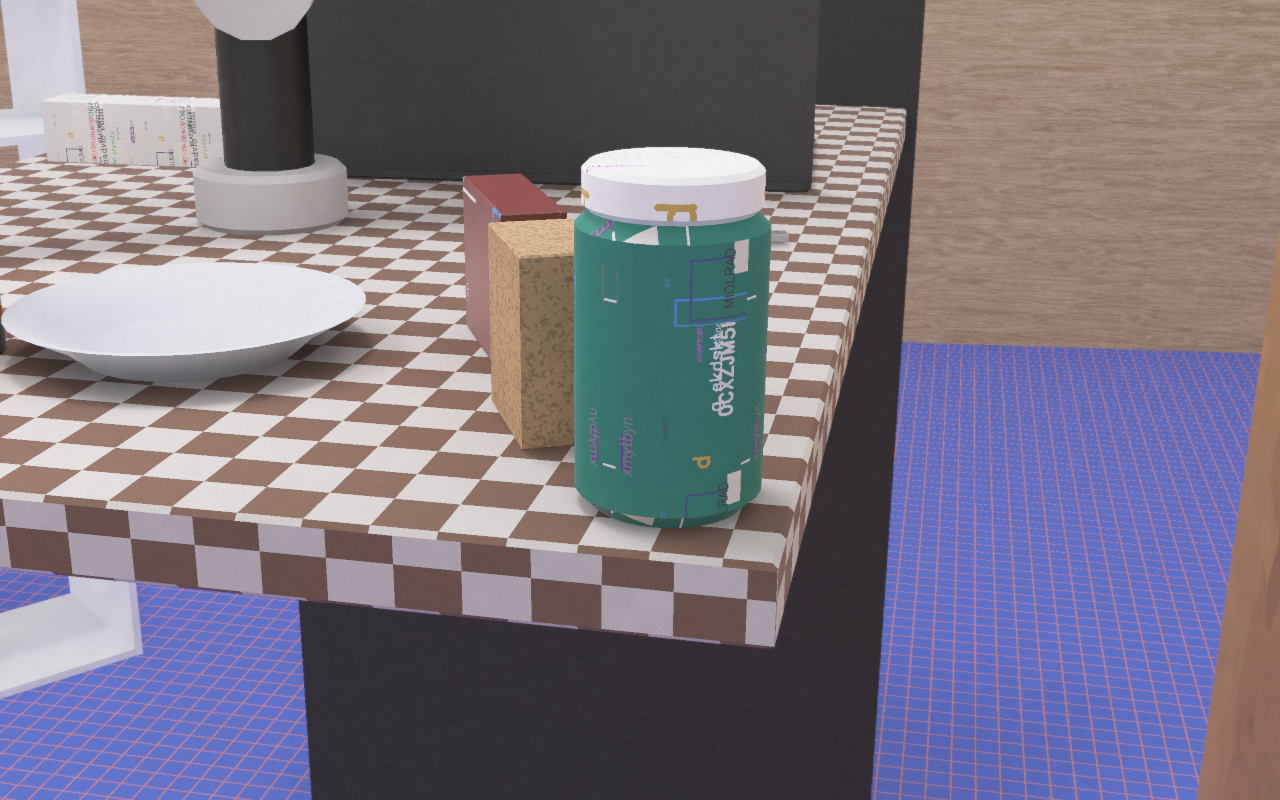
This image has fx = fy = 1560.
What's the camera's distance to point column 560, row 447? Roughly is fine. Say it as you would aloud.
twenty-three inches
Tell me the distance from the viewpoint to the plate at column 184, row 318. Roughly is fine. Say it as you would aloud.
twenty-nine inches
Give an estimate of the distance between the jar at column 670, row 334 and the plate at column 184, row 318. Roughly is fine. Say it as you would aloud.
thirteen inches
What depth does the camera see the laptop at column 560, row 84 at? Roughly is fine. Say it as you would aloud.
forty inches
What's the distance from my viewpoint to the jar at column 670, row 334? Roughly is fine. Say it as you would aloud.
nineteen inches
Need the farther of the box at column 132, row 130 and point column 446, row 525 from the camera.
the box at column 132, row 130
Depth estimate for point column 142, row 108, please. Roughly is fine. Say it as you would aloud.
forty-three inches
